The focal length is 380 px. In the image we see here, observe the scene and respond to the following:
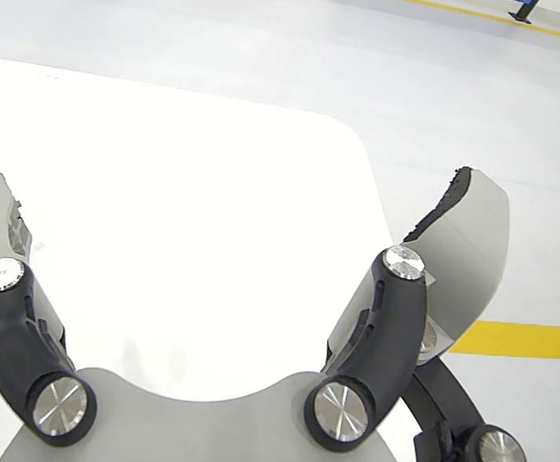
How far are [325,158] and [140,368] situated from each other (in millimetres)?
259

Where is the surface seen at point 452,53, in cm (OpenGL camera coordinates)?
(102.6, 104.7, -225.8)

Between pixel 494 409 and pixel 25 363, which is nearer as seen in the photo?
pixel 25 363

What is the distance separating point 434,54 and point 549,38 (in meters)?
1.464

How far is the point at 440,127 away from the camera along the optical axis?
176.4cm

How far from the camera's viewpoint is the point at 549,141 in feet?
6.508

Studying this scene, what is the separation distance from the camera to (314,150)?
404mm

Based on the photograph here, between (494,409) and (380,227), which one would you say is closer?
(380,227)

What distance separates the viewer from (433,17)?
2542 millimetres

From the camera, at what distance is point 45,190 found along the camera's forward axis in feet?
0.953

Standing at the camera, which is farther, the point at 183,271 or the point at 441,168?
the point at 441,168

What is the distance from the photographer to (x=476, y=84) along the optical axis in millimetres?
2119

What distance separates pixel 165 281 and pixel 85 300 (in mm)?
57

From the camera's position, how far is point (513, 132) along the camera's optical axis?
6.348 ft

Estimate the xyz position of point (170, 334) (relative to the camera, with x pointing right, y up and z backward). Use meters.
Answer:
(-0.078, -0.070, -0.264)

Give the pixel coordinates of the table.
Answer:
(129, 140)

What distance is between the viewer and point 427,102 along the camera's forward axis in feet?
6.088

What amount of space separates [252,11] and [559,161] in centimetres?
170.2
